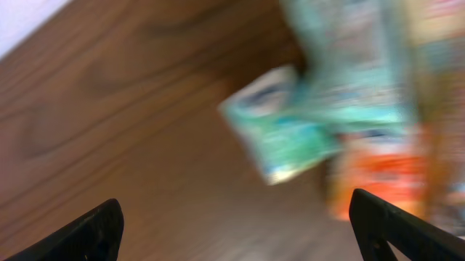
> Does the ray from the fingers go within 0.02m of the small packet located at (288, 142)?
No
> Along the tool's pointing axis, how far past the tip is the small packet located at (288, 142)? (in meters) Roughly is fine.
Around 0.08m to go.
